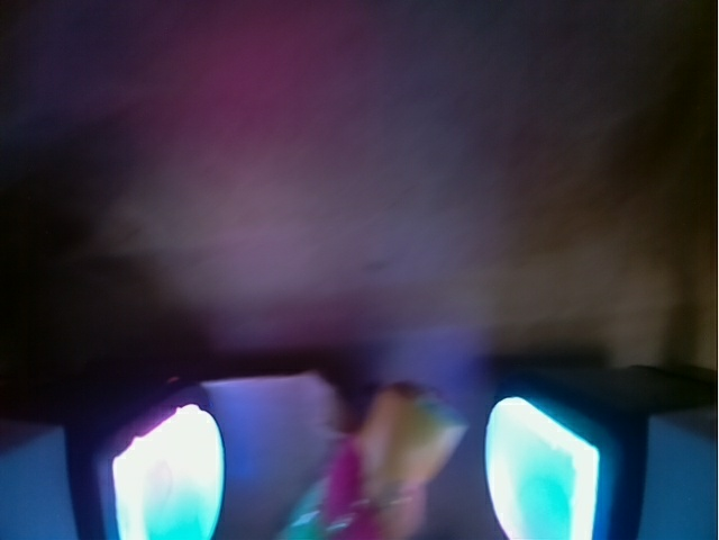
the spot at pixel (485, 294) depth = 3.6 inches.
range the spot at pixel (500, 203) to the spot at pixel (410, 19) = 1.9 inches.
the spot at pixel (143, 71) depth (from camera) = 3.4 inches.
